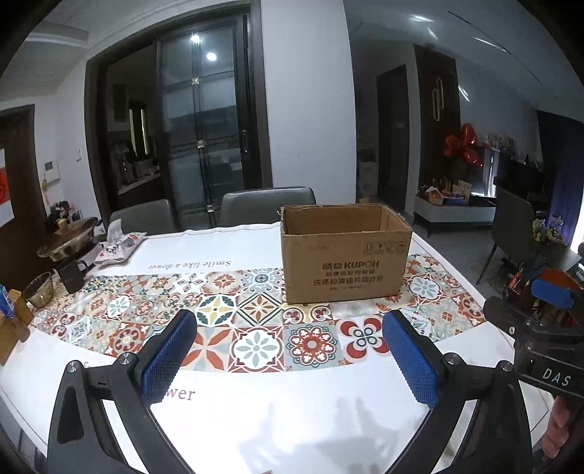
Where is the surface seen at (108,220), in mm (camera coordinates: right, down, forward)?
(-1601, -251, 1510)

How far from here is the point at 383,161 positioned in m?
3.222

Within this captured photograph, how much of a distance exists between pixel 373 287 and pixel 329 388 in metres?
0.215

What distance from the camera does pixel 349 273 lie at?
390mm

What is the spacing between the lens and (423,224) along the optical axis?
234.9 cm

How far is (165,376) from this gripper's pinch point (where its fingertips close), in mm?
80

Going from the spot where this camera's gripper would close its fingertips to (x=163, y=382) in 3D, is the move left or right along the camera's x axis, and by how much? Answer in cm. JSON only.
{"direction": "left", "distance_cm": 4.9}

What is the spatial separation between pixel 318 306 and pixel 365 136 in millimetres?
3806

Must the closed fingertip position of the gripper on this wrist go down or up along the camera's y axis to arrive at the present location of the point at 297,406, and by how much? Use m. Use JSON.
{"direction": "down", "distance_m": 0.177}

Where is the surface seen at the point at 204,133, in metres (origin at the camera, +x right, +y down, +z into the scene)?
(-0.607, -0.826, 1.378)

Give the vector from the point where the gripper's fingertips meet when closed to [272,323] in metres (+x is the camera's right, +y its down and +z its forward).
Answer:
(-0.029, 0.101, 0.258)

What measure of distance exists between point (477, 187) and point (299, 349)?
3.296m

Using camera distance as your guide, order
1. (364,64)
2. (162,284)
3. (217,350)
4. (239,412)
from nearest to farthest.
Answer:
(239,412) → (217,350) → (162,284) → (364,64)

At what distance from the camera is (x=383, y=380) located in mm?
265

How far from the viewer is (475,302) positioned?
36.1 cm

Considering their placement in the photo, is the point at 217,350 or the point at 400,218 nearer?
the point at 217,350

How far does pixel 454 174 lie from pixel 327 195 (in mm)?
1925

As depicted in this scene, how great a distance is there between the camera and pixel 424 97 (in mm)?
1749

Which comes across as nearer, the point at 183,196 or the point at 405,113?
the point at 183,196

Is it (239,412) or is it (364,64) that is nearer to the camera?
(239,412)

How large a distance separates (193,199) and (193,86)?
888 mm

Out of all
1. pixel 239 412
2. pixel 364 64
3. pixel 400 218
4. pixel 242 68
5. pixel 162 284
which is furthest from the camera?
pixel 364 64

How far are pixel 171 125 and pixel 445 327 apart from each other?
1.853m

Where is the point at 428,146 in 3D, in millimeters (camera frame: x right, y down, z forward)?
(1611, -1181, 2039)

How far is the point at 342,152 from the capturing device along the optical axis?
4.636 feet

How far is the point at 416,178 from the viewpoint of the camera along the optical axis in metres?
2.314

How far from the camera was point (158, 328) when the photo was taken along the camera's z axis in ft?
1.226
